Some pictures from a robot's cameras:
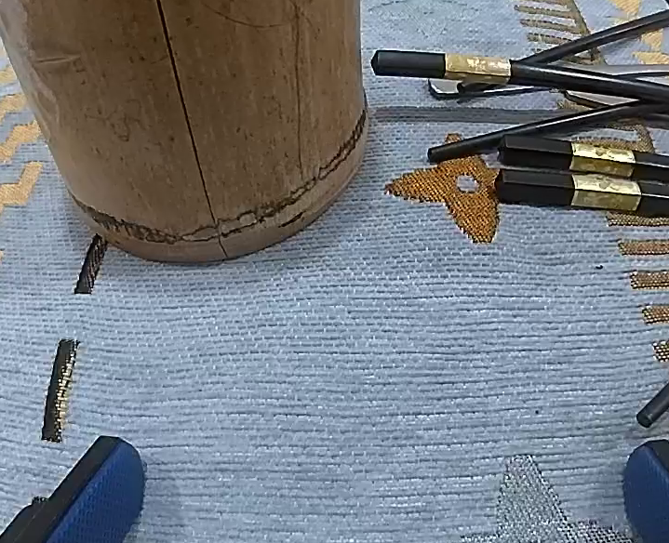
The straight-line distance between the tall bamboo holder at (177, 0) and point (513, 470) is 115 mm.
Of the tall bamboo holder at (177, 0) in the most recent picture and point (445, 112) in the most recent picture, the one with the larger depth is point (445, 112) in the most recent picture.
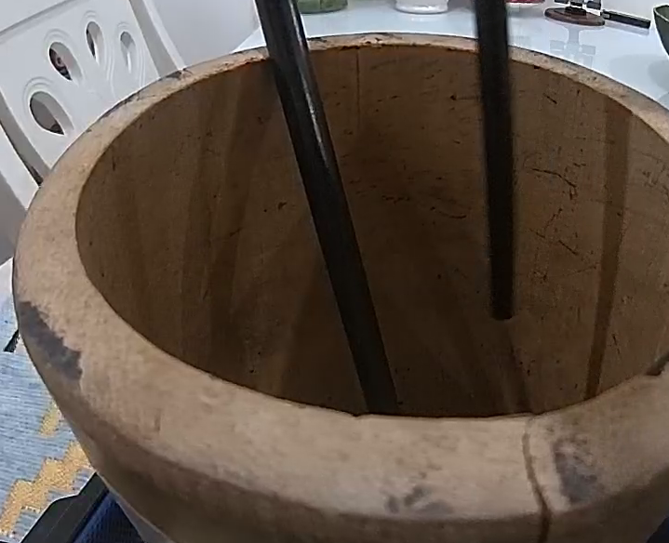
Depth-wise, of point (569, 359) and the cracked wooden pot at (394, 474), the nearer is the cracked wooden pot at (394, 474).
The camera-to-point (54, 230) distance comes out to 64 mm.
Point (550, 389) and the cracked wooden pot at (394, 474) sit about 95 mm from each other.
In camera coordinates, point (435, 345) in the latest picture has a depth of 142 mm.
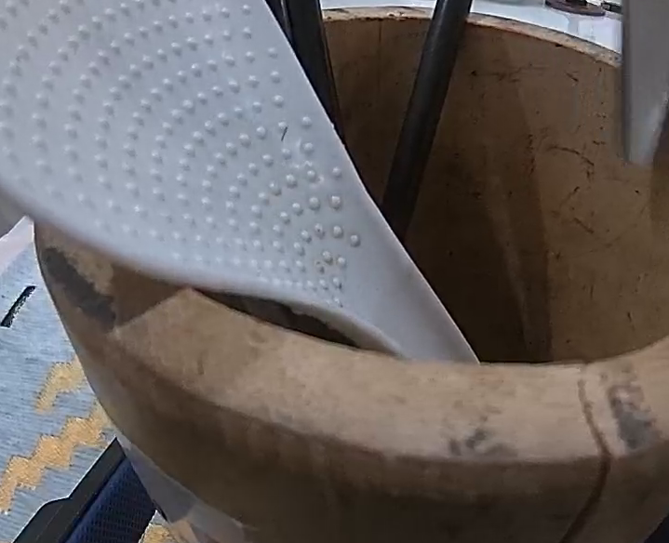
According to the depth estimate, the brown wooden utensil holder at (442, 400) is 36 mm from the camera.
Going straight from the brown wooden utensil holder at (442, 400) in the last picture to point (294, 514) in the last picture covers 16 mm.
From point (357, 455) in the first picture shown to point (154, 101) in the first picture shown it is 85 mm.
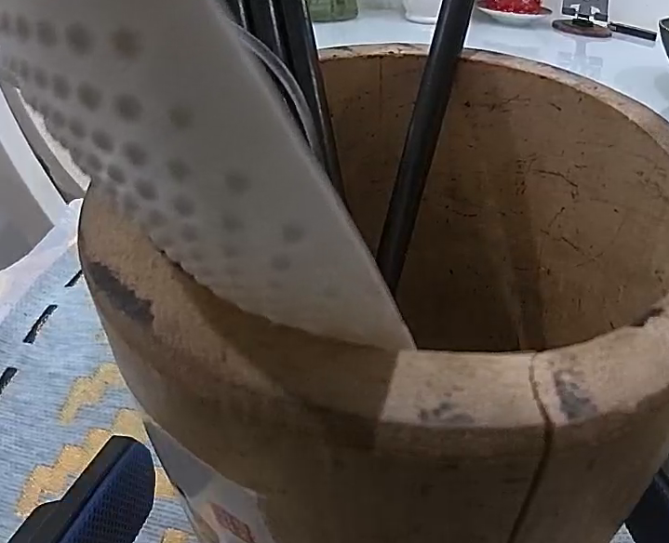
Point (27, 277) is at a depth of 273 mm.
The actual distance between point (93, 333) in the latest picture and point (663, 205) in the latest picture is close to 217 mm.
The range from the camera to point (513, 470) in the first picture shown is 110 mm.
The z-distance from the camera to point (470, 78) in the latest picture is 108 mm.
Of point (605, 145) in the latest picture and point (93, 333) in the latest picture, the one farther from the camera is point (93, 333) in the latest picture.
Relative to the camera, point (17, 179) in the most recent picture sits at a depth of 365 mm.
